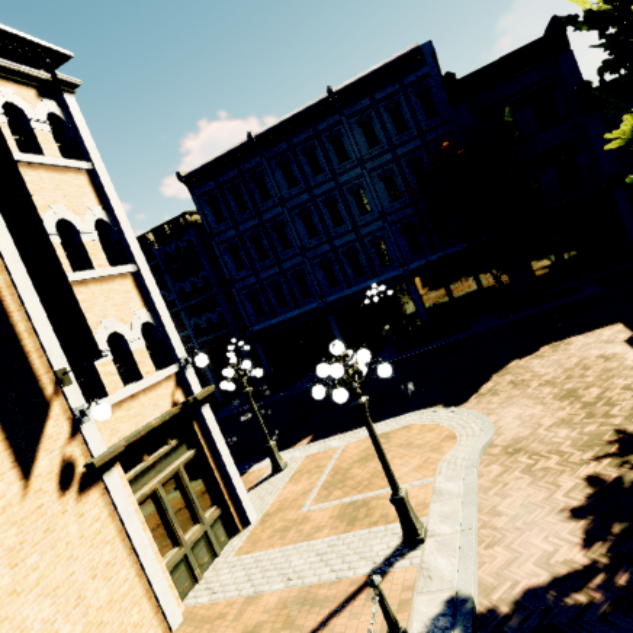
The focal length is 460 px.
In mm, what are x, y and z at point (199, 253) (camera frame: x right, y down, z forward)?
(-7150, -3988, 29175)

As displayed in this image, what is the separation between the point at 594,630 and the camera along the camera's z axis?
5.25 m

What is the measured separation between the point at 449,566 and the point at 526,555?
1.14 m

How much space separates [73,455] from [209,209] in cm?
2149

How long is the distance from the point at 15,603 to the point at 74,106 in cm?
977

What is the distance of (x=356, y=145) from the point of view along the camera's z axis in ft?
78.5

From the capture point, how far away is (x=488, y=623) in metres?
6.00

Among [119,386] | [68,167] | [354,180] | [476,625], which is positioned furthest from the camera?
[354,180]

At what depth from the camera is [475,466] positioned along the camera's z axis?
31.1ft

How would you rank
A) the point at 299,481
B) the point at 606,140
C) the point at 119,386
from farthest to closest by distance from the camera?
the point at 606,140 → the point at 299,481 → the point at 119,386

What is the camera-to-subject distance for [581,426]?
373 inches

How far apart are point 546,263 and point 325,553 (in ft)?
60.2

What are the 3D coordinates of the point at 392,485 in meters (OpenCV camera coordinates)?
(1.32, 2.86, 7.97)

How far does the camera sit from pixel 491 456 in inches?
389

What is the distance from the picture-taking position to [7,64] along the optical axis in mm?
9600

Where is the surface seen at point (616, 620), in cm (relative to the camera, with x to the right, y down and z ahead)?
(344, 347, 524)

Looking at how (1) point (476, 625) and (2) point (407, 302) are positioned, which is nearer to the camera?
(1) point (476, 625)

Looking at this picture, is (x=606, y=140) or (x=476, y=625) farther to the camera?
(x=606, y=140)

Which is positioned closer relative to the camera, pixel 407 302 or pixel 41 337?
pixel 41 337

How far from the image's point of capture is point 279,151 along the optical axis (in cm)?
2542

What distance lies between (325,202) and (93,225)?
16.4 m

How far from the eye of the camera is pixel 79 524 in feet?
26.0

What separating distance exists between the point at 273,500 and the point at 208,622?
392 centimetres
